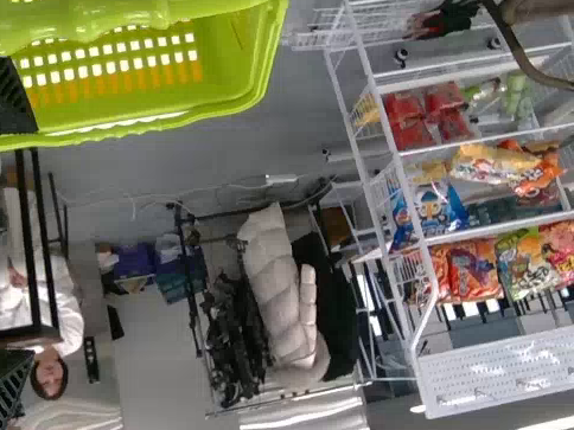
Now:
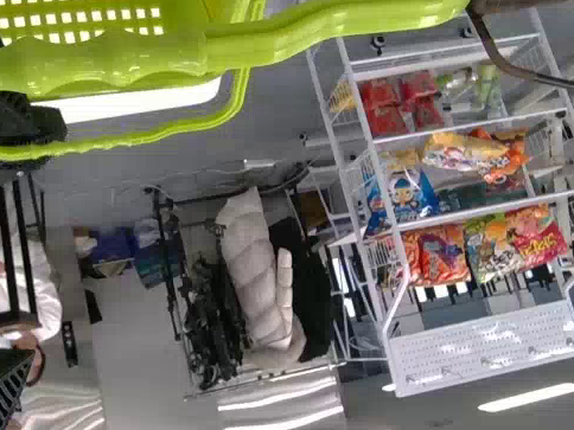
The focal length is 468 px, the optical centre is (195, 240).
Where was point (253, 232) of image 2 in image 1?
[275, 248]
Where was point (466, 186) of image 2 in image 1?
[496, 200]
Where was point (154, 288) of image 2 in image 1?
[176, 304]
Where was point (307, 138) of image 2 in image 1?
[330, 153]
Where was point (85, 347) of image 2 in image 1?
[107, 363]
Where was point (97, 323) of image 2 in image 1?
[119, 339]
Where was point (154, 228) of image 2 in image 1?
[176, 243]
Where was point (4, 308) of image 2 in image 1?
[26, 322]
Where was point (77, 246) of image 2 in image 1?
[100, 262]
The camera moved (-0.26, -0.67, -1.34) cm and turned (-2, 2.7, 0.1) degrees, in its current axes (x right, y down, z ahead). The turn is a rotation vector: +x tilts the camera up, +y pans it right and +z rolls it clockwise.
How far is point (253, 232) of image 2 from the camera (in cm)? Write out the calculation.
Same point in image 1: (275, 248)
Lens distortion: small
Without the rotation = (275, 248) rotated by (2, -2.7, -0.1) degrees = (252, 232)
Shift in x = 252 - 253 = -1 px, too small to triangulate
Depth by eye ≈ 338.1 cm
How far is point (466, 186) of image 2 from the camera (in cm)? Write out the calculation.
Same point in image 1: (496, 200)
Lens distortion: small
Without the rotation = (496, 200) rotated by (2, -2.7, -0.1) degrees = (467, 184)
Shift in y = 184 - 186 = -2 px, too small to triangulate
Depth by eye ≈ 172.3 cm
